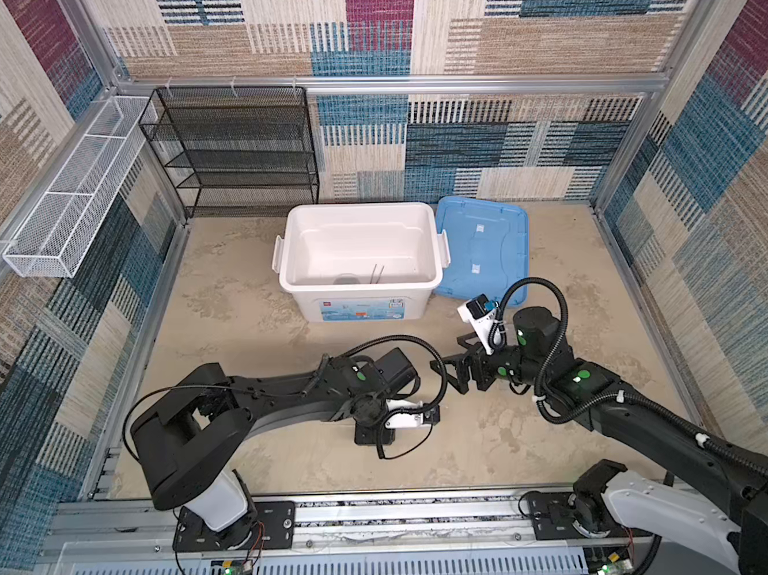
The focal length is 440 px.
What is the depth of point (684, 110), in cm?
94.8
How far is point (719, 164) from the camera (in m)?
0.845
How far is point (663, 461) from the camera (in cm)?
51.5
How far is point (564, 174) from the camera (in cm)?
122.3
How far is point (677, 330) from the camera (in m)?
0.984
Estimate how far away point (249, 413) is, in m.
0.466
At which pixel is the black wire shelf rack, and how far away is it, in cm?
(221, 148), 111.7 cm
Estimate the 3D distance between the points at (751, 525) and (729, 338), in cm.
53.0
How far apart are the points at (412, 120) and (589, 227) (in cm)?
57.6
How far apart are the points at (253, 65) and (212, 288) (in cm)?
52.6
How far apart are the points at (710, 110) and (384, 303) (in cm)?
75.8
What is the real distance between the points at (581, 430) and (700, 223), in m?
0.493
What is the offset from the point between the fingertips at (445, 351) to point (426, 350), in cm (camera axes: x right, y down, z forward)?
-4.5, -2.4, -9.2
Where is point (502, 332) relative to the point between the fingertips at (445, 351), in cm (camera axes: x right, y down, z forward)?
8.0, -5.3, -8.8
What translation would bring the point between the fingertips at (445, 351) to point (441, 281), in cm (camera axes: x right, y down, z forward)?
0.2, -12.5, 6.1
